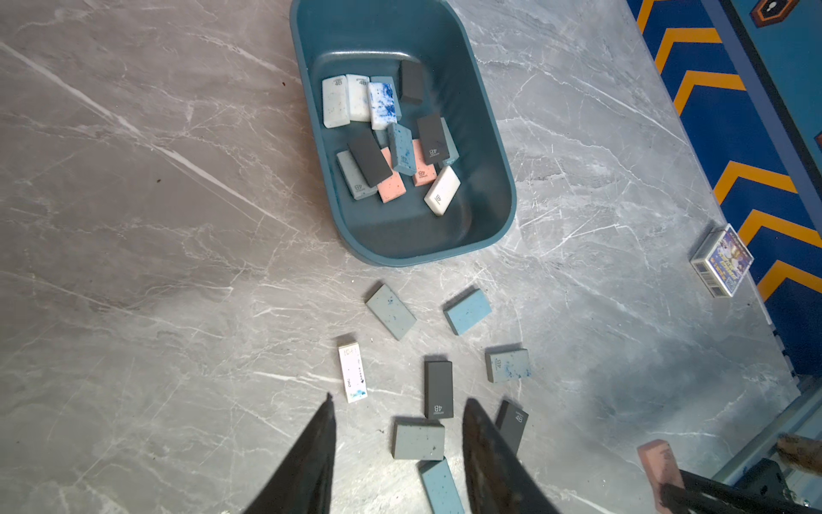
Question: Would the dark grey eraser near (x=438, y=368) be too far for the gripper if its fingertips can move just 100 millimetres?
Answer: yes

Question: Which way along the left-right axis of the frame is the light blue eraser near (x=472, y=309) from the hand?
Answer: right

Question: Where is the dark grey eraser near (x=438, y=368) vertically in the frame compared to the white eraser near (x=443, y=188), up or down?
Answer: down

Question: To open up space between the gripper and the white eraser near (x=443, y=188), which way should the gripper move sideways?
Answer: left

